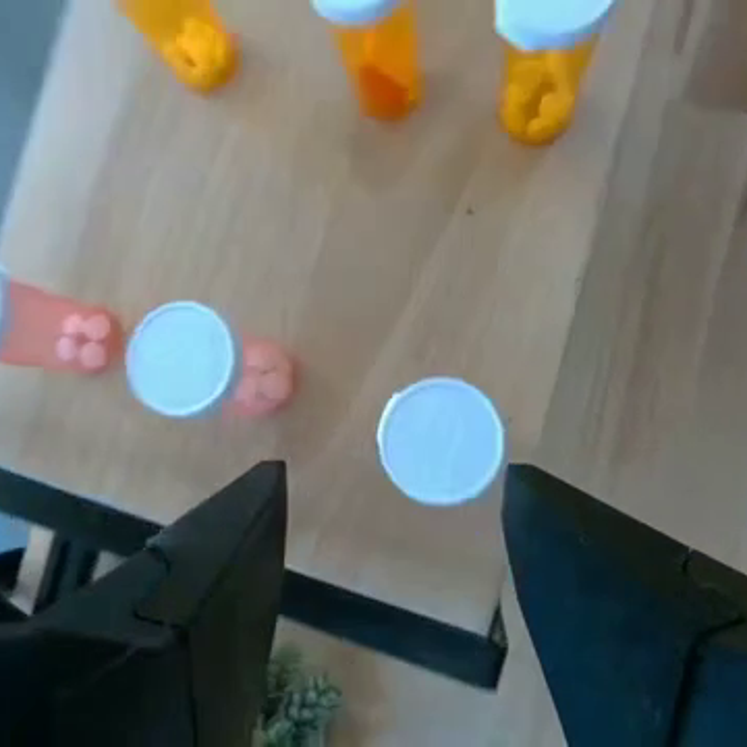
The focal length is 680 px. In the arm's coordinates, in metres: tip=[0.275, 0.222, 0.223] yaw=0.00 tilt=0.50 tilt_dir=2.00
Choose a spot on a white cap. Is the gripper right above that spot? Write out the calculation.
White cap: pixel (440, 428)
Going straight down, the gripper lands at: (429, 486)
Error right in the image ≈ 0.003 m
Error up in the image ≈ 0.012 m
Image right, in the arm's axes = (cos(yaw), sin(yaw)) = (cos(0.00), sin(0.00)) = (1.000, 0.000)
Image up, in the arm's axes = (-sin(yaw), cos(yaw)) = (0.000, 1.000)
Move = error right · image right + error up · image up = 0.003 · (1.000, 0.000) + 0.012 · (0.000, 1.000) = (0.003, 0.012) m
Goal = tip + move = (0.275, 0.222) + (0.003, 0.012) = (0.278, 0.234) m
Length of the move = √(0.003² + 0.012²) = 0.012 m
Lined up (within 0.02 m)? 0.012 < 0.02, so yes
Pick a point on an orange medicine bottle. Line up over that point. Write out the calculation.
Orange medicine bottle: pixel (206, 40)
Going straight down, the gripper lands at: (429, 486)
Error right in the image ≈ -0.070 m
Error up in the image ≈ 0.133 m
Image right, in the arm's axes = (cos(yaw), sin(yaw)) = (cos(0.00), sin(0.00)) = (1.000, 0.000)
Image up, in the arm's axes = (-sin(yaw), cos(yaw)) = (0.000, 1.000)
Move = error right · image right + error up · image up = -0.070 · (1.000, 0.000) + 0.133 · (0.000, 1.000) = (-0.070, 0.133) m
Goal = tip + move = (0.275, 0.222) + (-0.070, 0.133) = (0.205, 0.355) m
Length of the move = √((-0.070)² + 0.133²) = 0.150 m
Lined up to begin with (within 0.02 m)? 0.150 ≥ 0.02, so no
